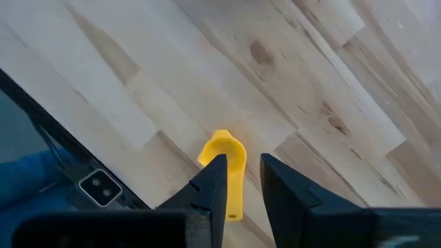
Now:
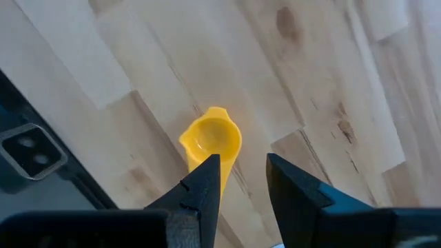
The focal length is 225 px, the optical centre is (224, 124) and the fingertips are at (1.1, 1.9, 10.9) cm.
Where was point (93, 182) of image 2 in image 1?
[144, 205]
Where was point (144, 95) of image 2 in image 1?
[167, 132]
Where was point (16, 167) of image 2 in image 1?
[92, 200]
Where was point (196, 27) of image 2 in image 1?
[192, 74]
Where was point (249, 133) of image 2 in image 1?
[251, 145]
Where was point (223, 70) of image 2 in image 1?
[220, 100]
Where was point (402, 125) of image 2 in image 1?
[390, 108]
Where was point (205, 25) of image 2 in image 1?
[198, 71]
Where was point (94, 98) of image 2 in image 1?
[133, 143]
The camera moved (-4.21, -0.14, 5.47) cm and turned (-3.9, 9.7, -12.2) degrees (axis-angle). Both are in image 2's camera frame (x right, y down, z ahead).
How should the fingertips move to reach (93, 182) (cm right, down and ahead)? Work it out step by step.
Match in image 1: (144, 205)
Lens distortion: small
With the camera's turn undone = (144, 205) rotated by (3.9, -9.7, 12.2) degrees = (85, 170)
Disparity in y = 170 - 182 = -12 px
Pixels from centre = 170 - 124 = 46 px
Depth = (focal length * move down - pixels from centre * move ahead) / disparity = (225 * (-0.14) - 46 * 5.47) / (-12) = (-31.5 - 251.62) / (-12) = -283.12 / (-12) = 23.6 cm
Right of the camera ≈ -13.9 cm
Down from the camera ≈ 6.2 cm
Offset = (right, down, depth) - fingertips = (-13.9, 6.2, 23.6) - (1.1, 1.9, 10.9) = (-15.0, 4.3, 12.7) cm
Would the fingertips close on that exact spot? no
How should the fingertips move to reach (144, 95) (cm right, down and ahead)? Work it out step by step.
Match in image 1: (167, 132)
Lens distortion: small
With the camera's turn undone = (167, 132) rotated by (3.9, -9.7, 12.2) degrees = (126, 100)
Disparity in x = 126 - 144 = -18 px
Pixels from centre = 126 - 224 = -98 px
Depth = (focal length * move right - pixels from centre * move ahead) / disparity = (225 * (-4.21) - (-98) * 5.47) / (-18) = (-947.25 - (-536.06)) / (-18) = -411.19 / (-18) = 22.8 cm
Right of the camera = (x - centre x) * depth / focal length = (144 - 224) * 22.8 / 225 = -8.1 cm
Down from the camera = (y - centre y) * depth / focal length = (95 - 124) * 22.8 / 225 = -2.9 cm
Offset = (right, down, depth) - fingertips = (-8.1, -2.9, 22.8) - (1.1, 1.9, 10.9) = (-9.2, -4.8, 11.9) cm
Would the fingertips close on that exact spot? no
